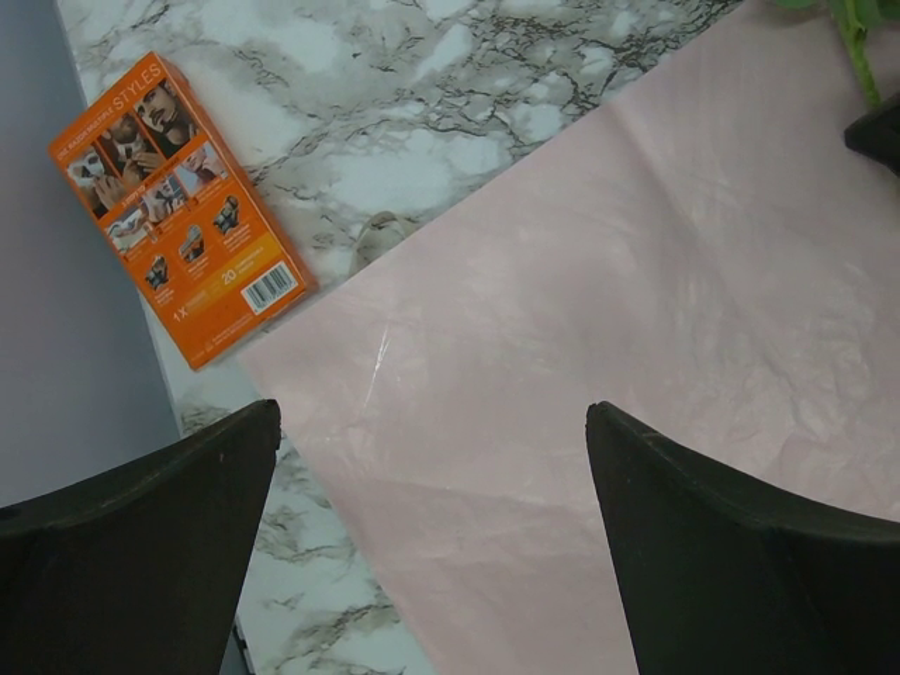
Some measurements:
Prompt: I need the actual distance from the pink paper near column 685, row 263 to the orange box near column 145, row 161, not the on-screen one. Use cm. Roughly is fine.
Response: 34 centimetres

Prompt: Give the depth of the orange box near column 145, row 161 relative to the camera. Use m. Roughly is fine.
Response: 0.34 metres

